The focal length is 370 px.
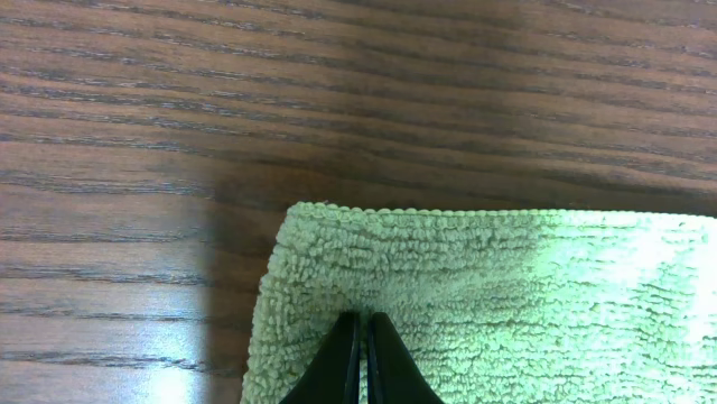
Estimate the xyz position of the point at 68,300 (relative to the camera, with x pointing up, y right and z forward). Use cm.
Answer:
(-2.4, -7.2, 8.8)

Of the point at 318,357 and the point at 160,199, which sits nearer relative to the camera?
the point at 318,357

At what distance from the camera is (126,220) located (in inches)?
3.49

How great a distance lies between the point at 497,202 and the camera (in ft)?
0.334

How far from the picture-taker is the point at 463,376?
10.0 centimetres

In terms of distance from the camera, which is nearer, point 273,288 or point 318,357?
point 318,357

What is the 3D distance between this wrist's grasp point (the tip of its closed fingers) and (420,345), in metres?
0.018

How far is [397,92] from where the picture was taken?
9.6 centimetres

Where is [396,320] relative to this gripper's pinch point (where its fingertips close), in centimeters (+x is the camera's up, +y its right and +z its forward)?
(0.3, 1.0, 0.1)

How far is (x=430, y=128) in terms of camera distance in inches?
3.85

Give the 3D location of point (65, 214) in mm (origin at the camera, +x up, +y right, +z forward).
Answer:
(-3, -71, 87)

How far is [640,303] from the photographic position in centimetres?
10.4

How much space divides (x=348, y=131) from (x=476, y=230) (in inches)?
1.67

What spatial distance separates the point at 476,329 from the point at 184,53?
103mm

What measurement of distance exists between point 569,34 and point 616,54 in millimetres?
16

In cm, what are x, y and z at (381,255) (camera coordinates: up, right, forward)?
(-1.3, 0.5, 9.3)

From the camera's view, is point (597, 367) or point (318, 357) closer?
point (318, 357)

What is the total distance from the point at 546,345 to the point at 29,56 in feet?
0.490

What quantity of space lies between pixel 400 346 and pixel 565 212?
60mm

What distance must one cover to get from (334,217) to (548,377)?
0.076m

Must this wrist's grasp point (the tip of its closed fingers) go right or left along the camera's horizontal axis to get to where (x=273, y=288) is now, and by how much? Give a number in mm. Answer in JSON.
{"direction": "left", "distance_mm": 21}

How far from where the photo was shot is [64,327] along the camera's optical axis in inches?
3.48

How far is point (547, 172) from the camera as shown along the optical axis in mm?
103

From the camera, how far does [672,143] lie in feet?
0.356
